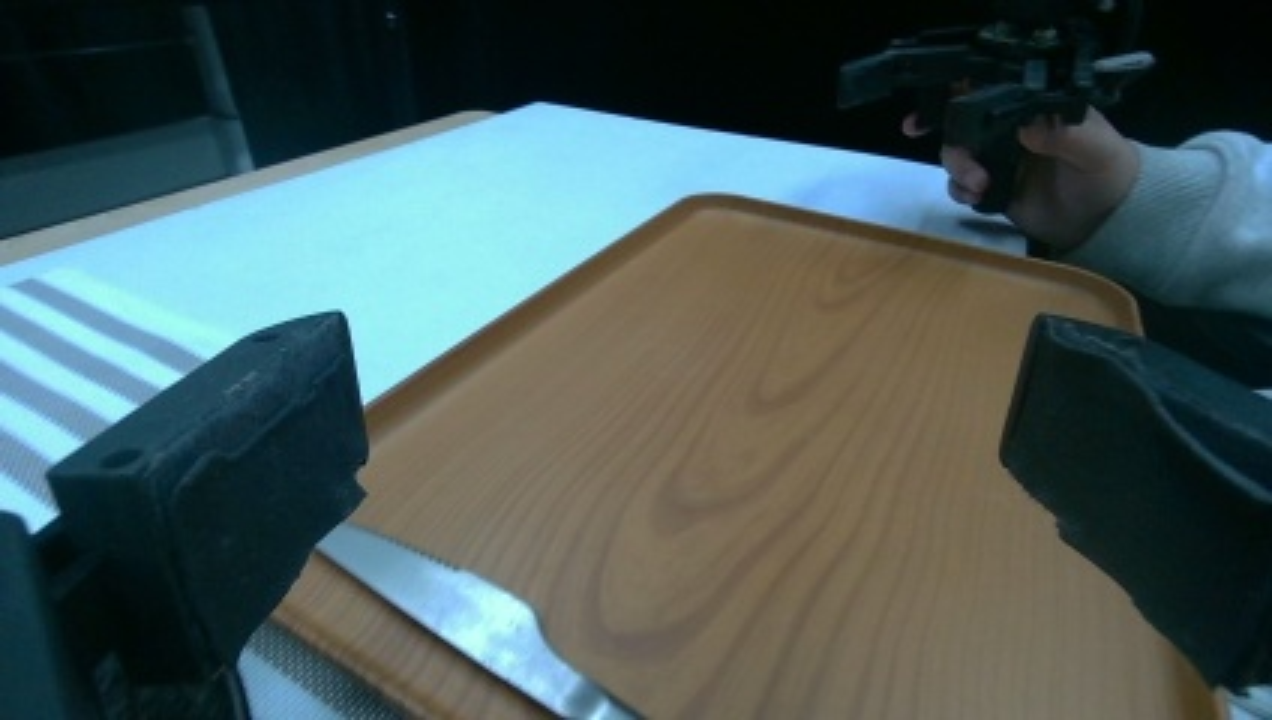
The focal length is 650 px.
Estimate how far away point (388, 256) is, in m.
0.38
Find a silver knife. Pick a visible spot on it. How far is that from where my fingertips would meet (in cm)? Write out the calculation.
Where the fingertips would meet: pixel (695, 397), depth: about 11.2 cm
Silver knife: pixel (448, 598), depth: about 18.4 cm
Forward = object depth - fingertip depth = 18.4 - 11.2 = 7.2 cm
Right of the fingertips: about -6.3 cm
Down from the fingertips: about 6.1 cm
Distance = sqrt(forward^2 + right^2 + down^2) = sqrt(7.2^2 + (-6.3)^2 + 6.1^2) = 11.3 cm
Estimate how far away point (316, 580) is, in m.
0.19
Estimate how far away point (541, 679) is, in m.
0.17
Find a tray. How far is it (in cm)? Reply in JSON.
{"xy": [694, 451], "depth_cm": 24.3}
